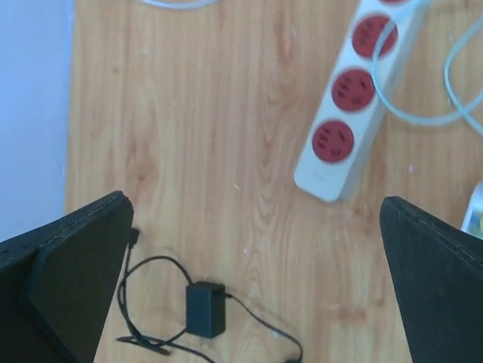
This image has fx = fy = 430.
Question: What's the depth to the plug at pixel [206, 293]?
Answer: 42.7 cm

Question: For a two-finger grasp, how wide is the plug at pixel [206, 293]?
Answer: 4.0 cm

